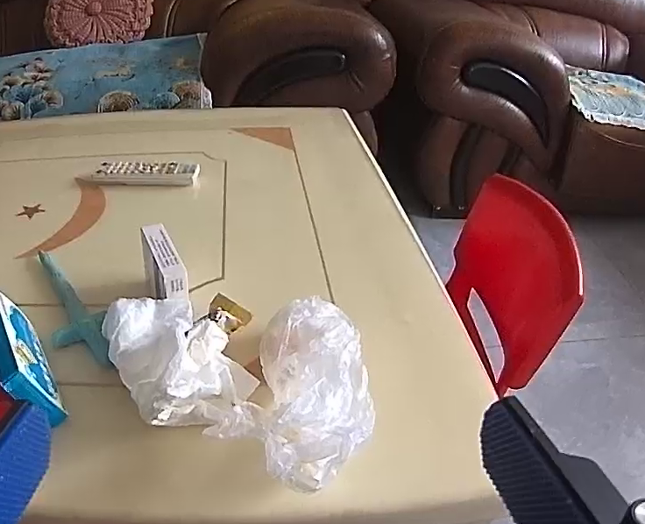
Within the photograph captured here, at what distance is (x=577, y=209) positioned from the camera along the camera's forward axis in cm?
162.0

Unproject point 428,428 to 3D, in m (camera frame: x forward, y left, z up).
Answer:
(0.378, -0.079, -0.122)

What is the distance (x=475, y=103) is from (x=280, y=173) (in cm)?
87.3

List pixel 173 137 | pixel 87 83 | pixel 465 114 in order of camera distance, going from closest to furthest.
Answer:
pixel 173 137 < pixel 87 83 < pixel 465 114

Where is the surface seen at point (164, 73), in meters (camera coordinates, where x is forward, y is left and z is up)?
(1.297, 0.404, 0.492)

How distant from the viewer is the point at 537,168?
154.3 centimetres

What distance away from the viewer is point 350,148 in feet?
2.661

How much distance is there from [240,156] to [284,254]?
0.263 m

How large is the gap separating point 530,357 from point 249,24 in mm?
1036

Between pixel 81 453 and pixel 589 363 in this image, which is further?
pixel 589 363

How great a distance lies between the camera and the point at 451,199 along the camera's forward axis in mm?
1571

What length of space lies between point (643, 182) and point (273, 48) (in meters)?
1.253

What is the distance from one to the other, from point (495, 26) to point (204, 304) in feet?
3.997

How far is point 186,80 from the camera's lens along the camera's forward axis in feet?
4.203

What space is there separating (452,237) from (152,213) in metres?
1.077

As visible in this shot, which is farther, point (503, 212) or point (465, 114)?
point (465, 114)

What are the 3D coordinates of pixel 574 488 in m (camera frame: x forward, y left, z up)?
(0.081, -0.045, -0.039)

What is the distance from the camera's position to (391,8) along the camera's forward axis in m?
1.651

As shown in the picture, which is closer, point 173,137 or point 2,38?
point 173,137

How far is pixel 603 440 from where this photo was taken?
92.7 centimetres

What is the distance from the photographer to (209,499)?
31.4 centimetres

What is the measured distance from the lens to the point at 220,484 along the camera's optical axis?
326 mm

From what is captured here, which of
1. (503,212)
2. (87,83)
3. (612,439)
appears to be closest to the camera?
(503,212)
